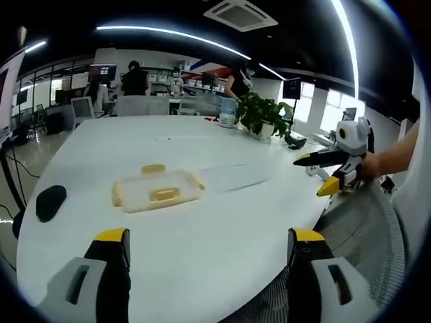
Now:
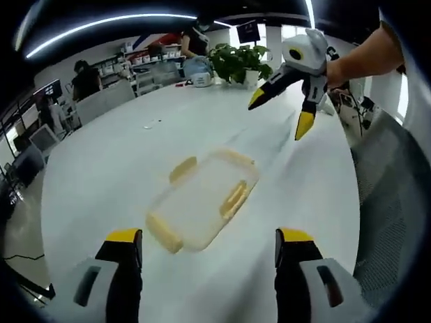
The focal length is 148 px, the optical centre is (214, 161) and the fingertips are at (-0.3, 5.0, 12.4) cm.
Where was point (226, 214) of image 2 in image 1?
[153, 201]
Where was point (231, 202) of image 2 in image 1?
[159, 195]
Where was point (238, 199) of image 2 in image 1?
[167, 197]
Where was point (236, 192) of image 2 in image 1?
[167, 191]
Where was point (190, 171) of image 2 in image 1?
[157, 173]
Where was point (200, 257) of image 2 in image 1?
[124, 216]
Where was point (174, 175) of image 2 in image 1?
[144, 170]
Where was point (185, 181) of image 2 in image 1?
[151, 178]
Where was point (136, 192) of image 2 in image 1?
[119, 171]
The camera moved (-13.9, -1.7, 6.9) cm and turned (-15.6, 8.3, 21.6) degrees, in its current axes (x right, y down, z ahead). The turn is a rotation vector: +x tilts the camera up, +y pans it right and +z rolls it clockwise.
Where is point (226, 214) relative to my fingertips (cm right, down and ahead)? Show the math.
Match in image 1: (153, 201)
Lens distortion: small
With the camera's turn undone = (153, 201) rotated by (15.6, -8.3, -21.6) degrees = (143, 185)
Disparity in x = 143 − 226 = -83 px
Pixels from centre = 143 − 214 = -71 px
Depth = (focal length × move right − pixels from centre × move ahead) ÷ disparity = (148 × (-13.9) − (-71) × 6.9) ÷ (-83) = (-2057.2 − (-489.9)) ÷ (-83) = -1567.3 ÷ (-83) = 18.9 cm
Right of the camera ≈ 1.6 cm
Down from the camera ≈ 7.0 cm
From the fingertips = (right, down, depth) − fingertips = (1.6, 7.0, 18.9) − (-0.3, 5.0, 12.4) = (1.9, 2.0, 6.5) cm
If I closed now, would that point be between the fingertips? no
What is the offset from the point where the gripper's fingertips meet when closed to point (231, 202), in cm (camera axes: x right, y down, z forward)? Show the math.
Match in image 1: (159, 195)
Lens distortion: small
With the camera's turn undone = (159, 195) rotated by (15.6, -8.3, -21.6) degrees = (146, 178)
Disparity in x = 146 − 231 = -85 px
Pixels from centre = 146 − 214 = -68 px
Depth = (focal length × move right − pixels from centre × move ahead) ÷ disparity = (148 × (-13.9) − (-68) × 6.9) ÷ (-85) = (-2057.2 − (-469.2)) ÷ (-85) = -1588 ÷ (-85) = 18.7 cm
Right of the camera = (x − centre x) × depth ÷ focal length = (231 − 214) × 18.7 ÷ 148 = 2.1 cm
Down from the camera = (y − centre y) × depth ÷ focal length = (202 − 161) × 18.7 ÷ 148 = 5.2 cm
From the fingertips = (right, down, depth) − fingertips = (2.1, 5.2, 18.7) − (-0.3, 5.0, 12.4) = (2.4, 0.2, 6.3) cm
If I closed now, would that point be between the fingertips? no
